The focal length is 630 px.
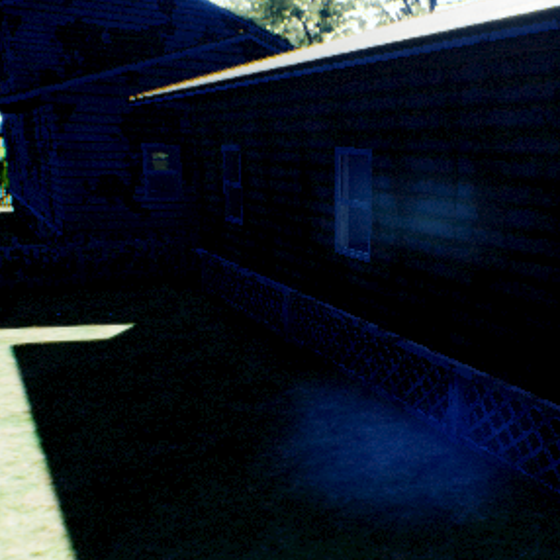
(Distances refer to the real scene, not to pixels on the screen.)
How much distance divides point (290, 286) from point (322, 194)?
2137 millimetres

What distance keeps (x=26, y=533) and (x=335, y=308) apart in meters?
5.26

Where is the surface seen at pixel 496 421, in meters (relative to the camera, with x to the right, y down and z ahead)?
(2.96, 1.93, 8.03)

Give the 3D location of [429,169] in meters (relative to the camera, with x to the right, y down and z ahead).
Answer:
(1.86, -1.35, 7.49)

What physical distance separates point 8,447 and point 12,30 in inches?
873

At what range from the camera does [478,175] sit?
263 inches

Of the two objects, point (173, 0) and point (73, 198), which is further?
point (173, 0)

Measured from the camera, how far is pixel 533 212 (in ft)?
19.6

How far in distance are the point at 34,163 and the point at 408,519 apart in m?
21.0

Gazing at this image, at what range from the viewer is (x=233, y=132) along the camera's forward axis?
1340cm

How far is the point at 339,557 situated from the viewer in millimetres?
5497

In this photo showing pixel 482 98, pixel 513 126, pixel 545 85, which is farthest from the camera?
pixel 482 98

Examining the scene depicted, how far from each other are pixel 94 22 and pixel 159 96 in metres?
16.0

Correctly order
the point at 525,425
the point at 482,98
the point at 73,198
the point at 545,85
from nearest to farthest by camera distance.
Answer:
the point at 545,85
the point at 482,98
the point at 525,425
the point at 73,198

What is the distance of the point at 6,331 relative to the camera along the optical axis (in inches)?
524

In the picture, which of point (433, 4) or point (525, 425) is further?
point (433, 4)

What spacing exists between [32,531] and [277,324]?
6.79 metres

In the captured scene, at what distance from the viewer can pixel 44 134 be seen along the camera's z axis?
66.1ft

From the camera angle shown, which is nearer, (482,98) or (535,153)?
(535,153)

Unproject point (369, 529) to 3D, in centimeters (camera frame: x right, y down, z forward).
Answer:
(88, 241, 586)

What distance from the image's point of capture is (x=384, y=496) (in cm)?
642

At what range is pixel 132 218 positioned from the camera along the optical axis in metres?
19.1

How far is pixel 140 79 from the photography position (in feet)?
60.8
